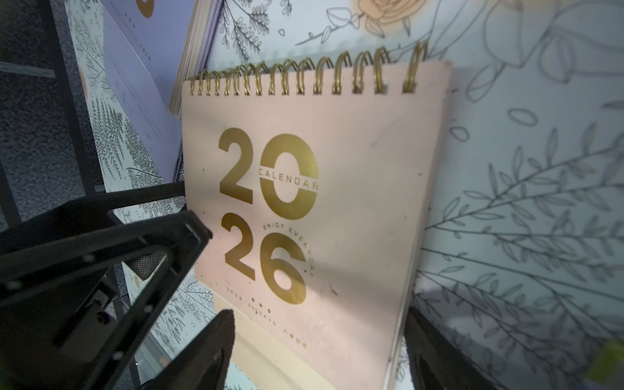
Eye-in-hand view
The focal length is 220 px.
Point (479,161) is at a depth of 7.1 cm.
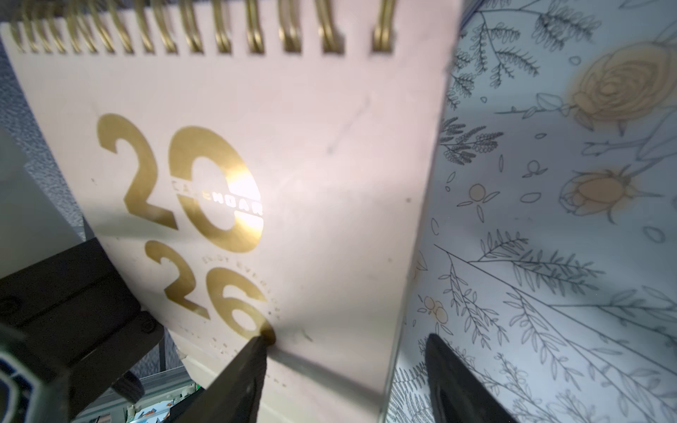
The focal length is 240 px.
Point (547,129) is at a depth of 10.9 cm.
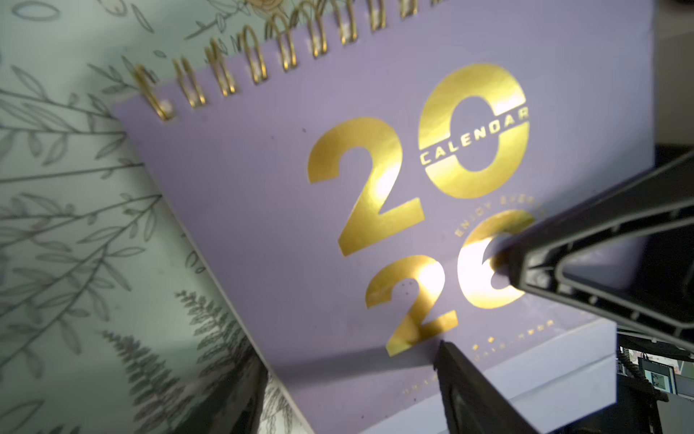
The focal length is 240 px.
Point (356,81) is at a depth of 5.9 cm.
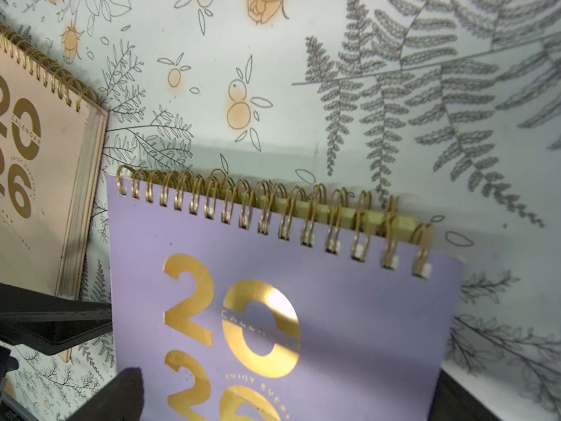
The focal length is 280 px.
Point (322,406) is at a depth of 10.3 cm.
